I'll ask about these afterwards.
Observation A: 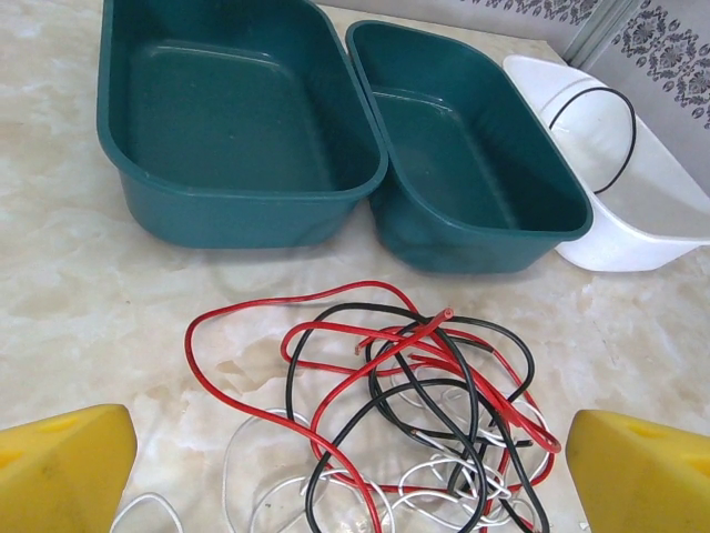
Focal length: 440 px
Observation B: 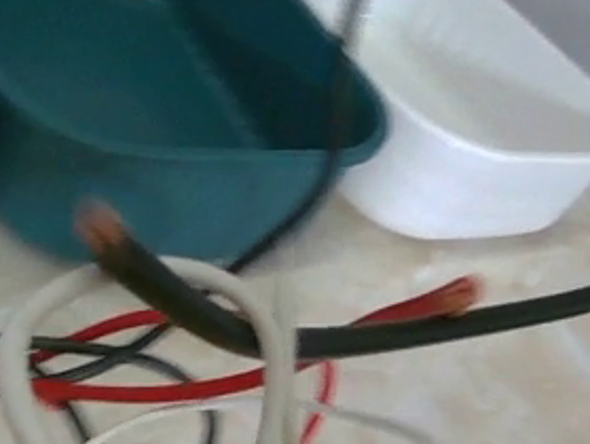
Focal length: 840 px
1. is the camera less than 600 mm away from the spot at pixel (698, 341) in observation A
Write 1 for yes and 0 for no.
1
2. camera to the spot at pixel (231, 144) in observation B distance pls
392 mm.
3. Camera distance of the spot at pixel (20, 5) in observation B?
408 mm.
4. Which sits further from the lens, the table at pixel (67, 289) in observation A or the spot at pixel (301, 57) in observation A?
The spot at pixel (301, 57) in observation A.
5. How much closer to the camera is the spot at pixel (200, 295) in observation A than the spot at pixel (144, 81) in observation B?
148 mm.
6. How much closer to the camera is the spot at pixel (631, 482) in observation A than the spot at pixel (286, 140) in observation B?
310 mm.
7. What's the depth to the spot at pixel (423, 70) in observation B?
537 mm.
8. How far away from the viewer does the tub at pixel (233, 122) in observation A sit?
344 mm.
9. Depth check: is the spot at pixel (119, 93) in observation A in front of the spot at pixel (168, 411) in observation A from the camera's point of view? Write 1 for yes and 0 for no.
0
